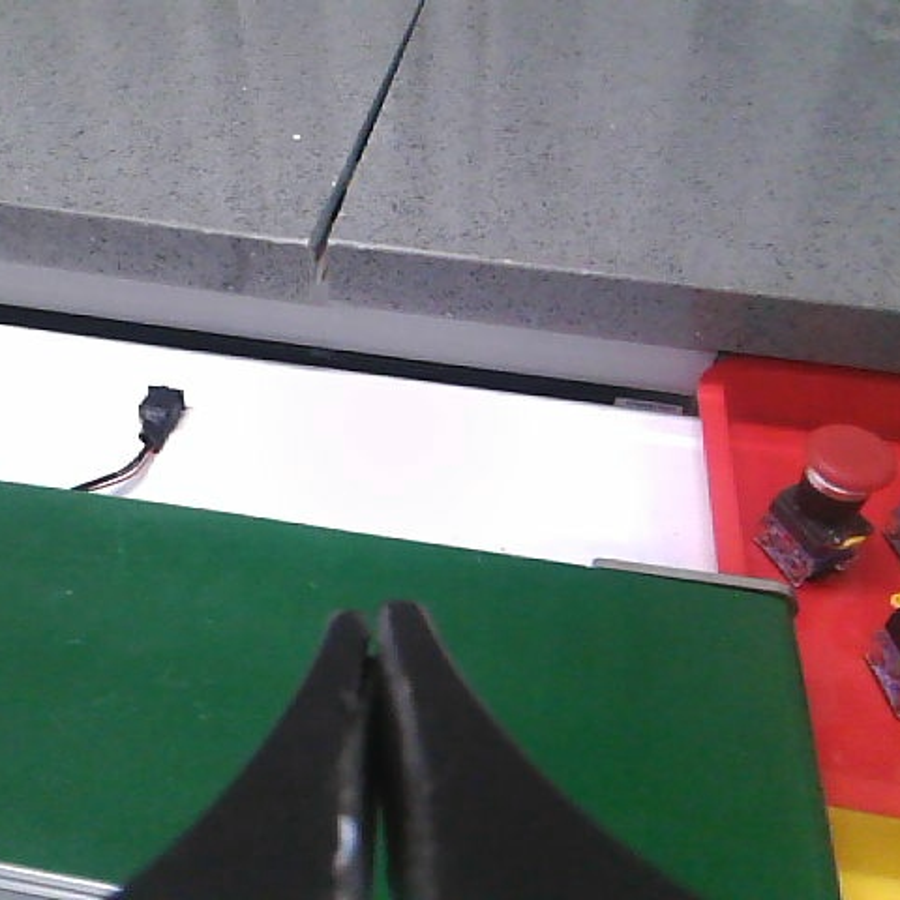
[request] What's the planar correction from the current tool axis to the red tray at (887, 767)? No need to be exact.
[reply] 8 inches to the right / 8 inches down
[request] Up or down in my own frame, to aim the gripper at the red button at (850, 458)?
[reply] down
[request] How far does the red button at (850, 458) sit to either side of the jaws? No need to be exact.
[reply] 8 inches to the right
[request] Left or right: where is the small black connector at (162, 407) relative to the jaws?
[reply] left
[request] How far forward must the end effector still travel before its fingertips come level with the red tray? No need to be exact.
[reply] 8 inches
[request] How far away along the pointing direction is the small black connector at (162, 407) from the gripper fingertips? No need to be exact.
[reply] 15 inches
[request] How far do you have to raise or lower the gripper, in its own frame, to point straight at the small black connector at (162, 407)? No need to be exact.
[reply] 4 inches down
